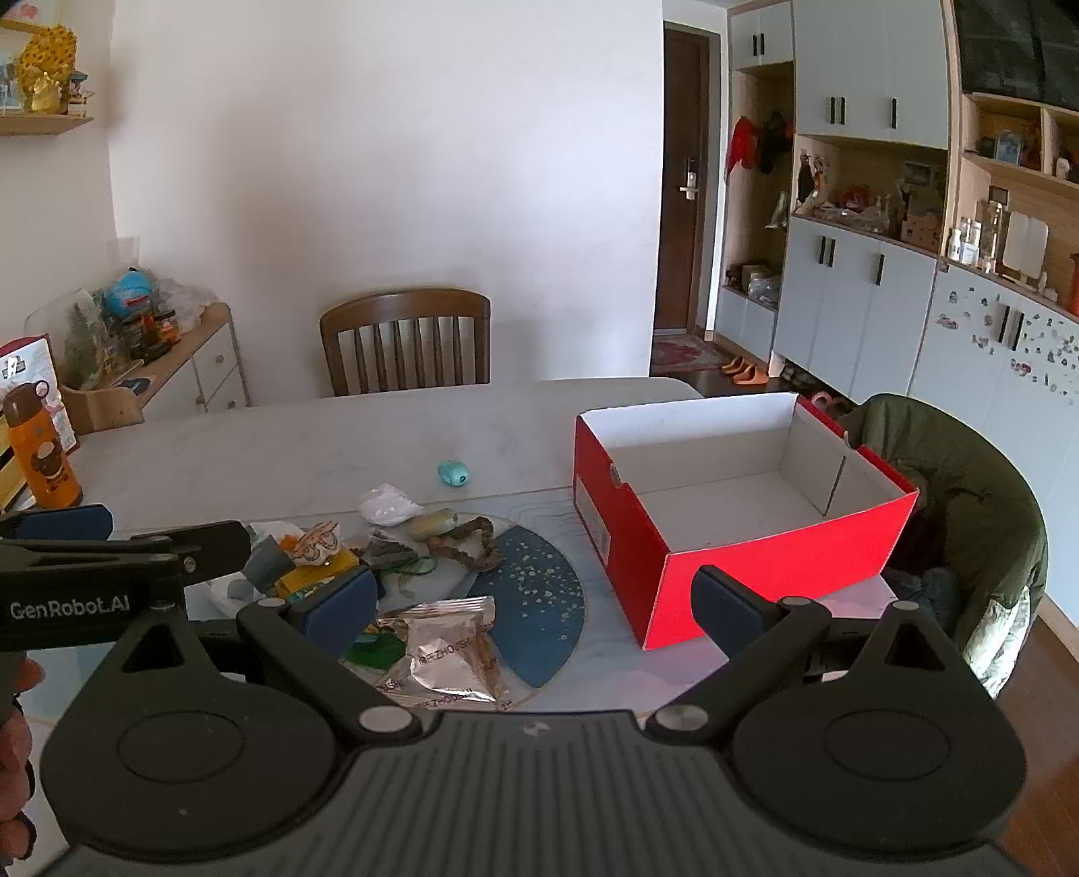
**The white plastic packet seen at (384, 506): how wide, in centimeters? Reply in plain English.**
The physical width of the white plastic packet seen at (384, 506) comes out to 5.1 centimeters.

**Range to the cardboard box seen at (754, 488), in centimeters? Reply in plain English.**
The distance from the camera to the cardboard box seen at (754, 488) is 55.5 centimeters.

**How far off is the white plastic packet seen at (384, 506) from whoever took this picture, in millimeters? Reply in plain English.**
Seen from the camera, the white plastic packet seen at (384, 506) lies at a depth of 499 millimeters.

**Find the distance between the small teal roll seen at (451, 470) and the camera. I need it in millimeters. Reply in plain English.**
In this image, the depth of the small teal roll seen at (451, 470) is roughly 562 millimeters.

